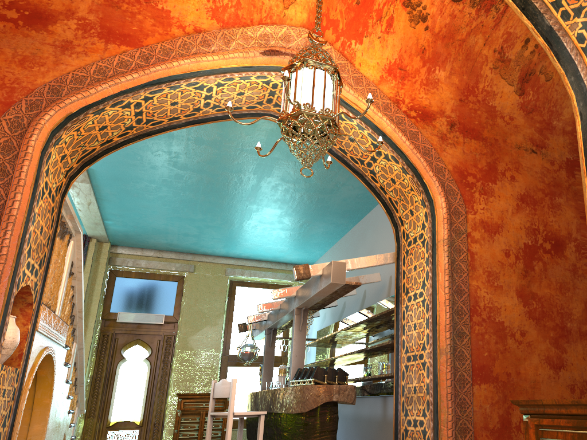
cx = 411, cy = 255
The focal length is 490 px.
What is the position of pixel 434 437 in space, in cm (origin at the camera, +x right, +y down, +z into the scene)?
(26, 180, 481)

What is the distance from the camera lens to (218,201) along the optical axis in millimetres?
8523

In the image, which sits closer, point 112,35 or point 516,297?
point 112,35

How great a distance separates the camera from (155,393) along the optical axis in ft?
34.8

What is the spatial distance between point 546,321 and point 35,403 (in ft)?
18.8

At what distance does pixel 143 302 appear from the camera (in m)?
10.9

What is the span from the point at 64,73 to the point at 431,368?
424cm

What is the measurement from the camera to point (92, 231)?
9.76 meters

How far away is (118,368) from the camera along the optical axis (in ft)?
34.4

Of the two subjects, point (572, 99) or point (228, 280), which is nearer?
point (572, 99)

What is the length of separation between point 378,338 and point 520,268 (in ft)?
10.0

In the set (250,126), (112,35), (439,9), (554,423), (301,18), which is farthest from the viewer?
(250,126)

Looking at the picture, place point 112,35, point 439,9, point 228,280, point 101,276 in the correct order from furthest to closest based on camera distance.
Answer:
1. point 228,280
2. point 101,276
3. point 439,9
4. point 112,35

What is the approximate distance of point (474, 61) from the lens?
575cm

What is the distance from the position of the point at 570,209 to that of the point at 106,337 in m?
9.78

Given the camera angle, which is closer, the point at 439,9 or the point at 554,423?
the point at 554,423

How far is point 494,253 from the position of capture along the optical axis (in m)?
5.54

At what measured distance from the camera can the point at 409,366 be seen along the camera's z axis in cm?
550

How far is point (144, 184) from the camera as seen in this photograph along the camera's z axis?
25.6ft

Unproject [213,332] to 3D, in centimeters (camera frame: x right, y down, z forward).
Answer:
(-453, 178, 1127)

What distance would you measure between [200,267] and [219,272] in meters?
0.44

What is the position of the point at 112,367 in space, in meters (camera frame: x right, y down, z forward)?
(-6.32, 2.40, 10.41)

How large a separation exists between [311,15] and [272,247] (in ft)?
22.5
